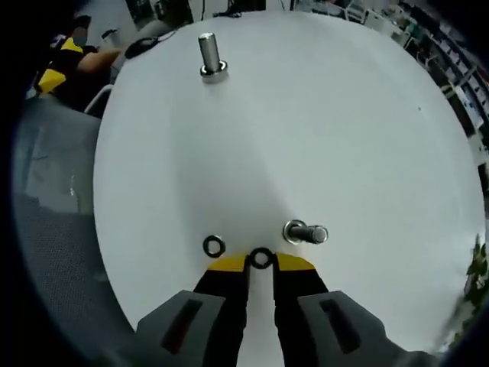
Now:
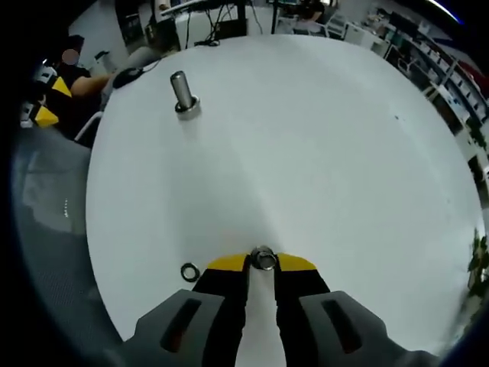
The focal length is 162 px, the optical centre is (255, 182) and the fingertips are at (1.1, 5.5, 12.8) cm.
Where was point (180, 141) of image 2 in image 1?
[202, 107]
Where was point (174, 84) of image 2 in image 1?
[202, 45]
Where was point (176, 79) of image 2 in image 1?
[205, 41]
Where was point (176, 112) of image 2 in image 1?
[201, 75]
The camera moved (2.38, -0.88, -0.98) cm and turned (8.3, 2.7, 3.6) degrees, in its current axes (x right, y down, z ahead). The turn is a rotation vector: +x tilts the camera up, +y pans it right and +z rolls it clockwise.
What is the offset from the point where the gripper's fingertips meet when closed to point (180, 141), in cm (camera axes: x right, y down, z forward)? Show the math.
In image 1: (202, 107)
Lens distortion: too large to triangulate
Depth ≈ 17.9 cm
Right of the camera ≈ -9.2 cm
Down from the camera ≈ -5.1 cm
From the fingertips = (right, down, depth) − fingertips = (-9.2, -5.1, 17.9) − (1.1, 5.5, 12.8) = (-10.3, -10.6, 5.1) cm
Between the fingers? no
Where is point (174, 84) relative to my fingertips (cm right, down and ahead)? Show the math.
In image 1: (202, 45)
Lens distortion: too large to triangulate
Depth ≈ 14.7 cm
Right of the camera ≈ -9.5 cm
Down from the camera ≈ -11.5 cm
From the fingertips = (right, down, depth) − fingertips = (-9.5, -11.5, 14.7) − (1.1, 5.5, 12.8) = (-10.6, -17.0, 1.9) cm
Between the fingers? no
